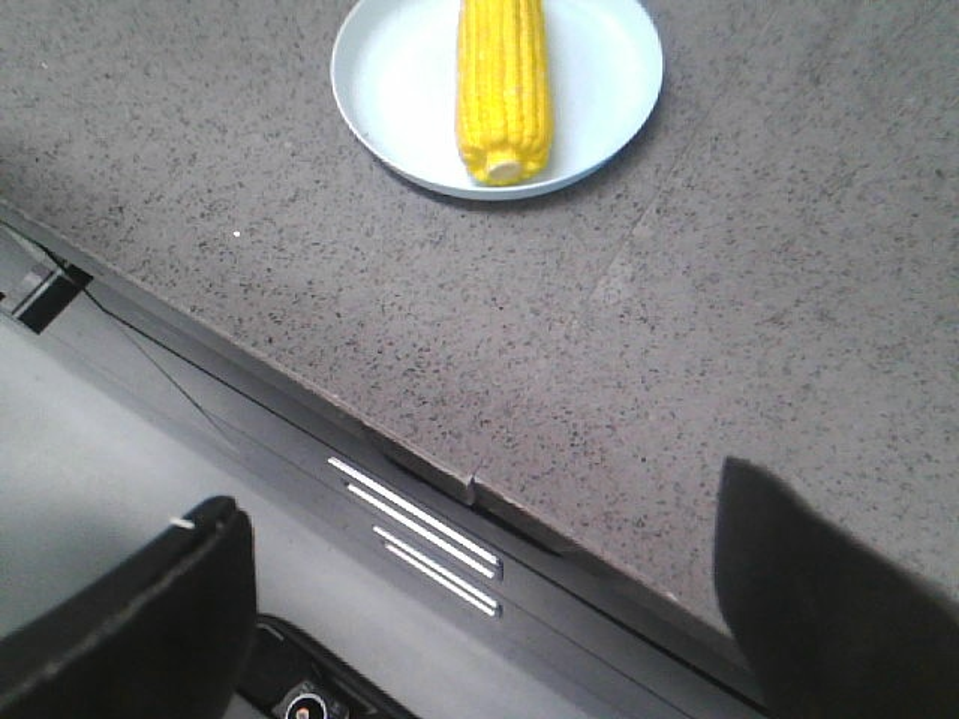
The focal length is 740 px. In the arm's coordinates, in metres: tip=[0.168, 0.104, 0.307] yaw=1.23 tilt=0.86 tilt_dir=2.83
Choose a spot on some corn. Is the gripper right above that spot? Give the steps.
Corn: at (504, 105)
Going straight down, the gripper lands at: (511, 670)
Error right in the picture: about 0.007 m
Error up in the picture: about 0.247 m
Picture right, in the arm's axes = (cos(yaw), sin(yaw)) = (cos(1.23), sin(1.23)) = (0.334, 0.942)
Picture up, in the arm's axes = (-sin(yaw), cos(yaw)) = (-0.942, 0.334)
Move = error right * picture right + error up * picture up = 0.007 * (0.334, 0.942) + 0.247 * (-0.942, 0.334) = (-0.230, 0.089) m
Target = tip + move = (0.168, 0.104) + (-0.230, 0.089) = (-0.062, 0.193) m
Distance to move = sqrt((-0.230)^2 + 0.089^2) = 0.247 m
Lined up (within 0.02 m)? 0.247 >= 0.02, so no
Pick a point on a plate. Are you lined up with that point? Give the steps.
Plate: at (394, 51)
Going straight down, the gripper lands at: (511, 670)
Error right in the picture: about -0.056 m
Error up in the picture: about 0.339 m
Picture right, in the arm's axes = (cos(yaw), sin(yaw)) = (cos(1.23), sin(1.23)) = (0.334, 0.942)
Picture up, in the arm's axes = (-sin(yaw), cos(yaw)) = (-0.942, 0.334)
Move = error right * picture right + error up * picture up = -0.056 * (0.334, 0.942) + 0.339 * (-0.942, 0.334) = (-0.338, 0.060) m
Target = tip + move = (0.168, 0.104) + (-0.338, 0.060) = (-0.170, 0.164) m
Distance to move = sqrt((-0.338)^2 + 0.060^2) = 0.343 m
Lined up (within 0.02 m)? 0.343 >= 0.02, so no
